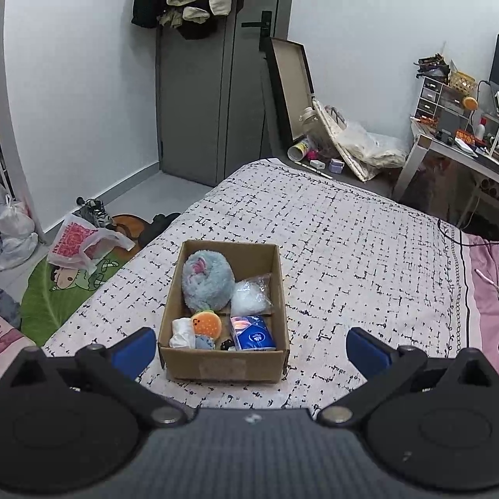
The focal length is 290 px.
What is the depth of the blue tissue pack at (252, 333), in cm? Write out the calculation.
True size: about 5.4 cm
Edges: (231, 333), (269, 333)
Size in the image = 269 - 231 = 38 px
Depth = focal length * true size / size in the image = 290 * 5.4 / 38 = 41.2 cm
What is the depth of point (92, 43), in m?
0.913
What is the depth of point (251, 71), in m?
1.192
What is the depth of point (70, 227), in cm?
110.3
